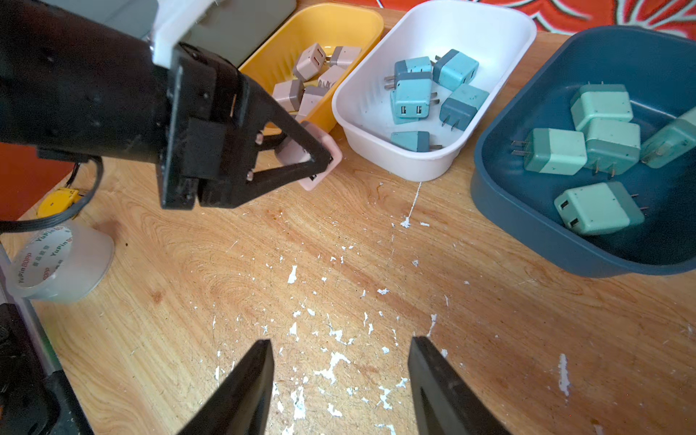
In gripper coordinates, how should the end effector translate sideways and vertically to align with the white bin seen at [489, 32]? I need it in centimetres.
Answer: Right by 20.5 centimetres, up by 14.5 centimetres.
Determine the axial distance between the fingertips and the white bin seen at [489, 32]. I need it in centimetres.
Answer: Roughly 34.7 centimetres.
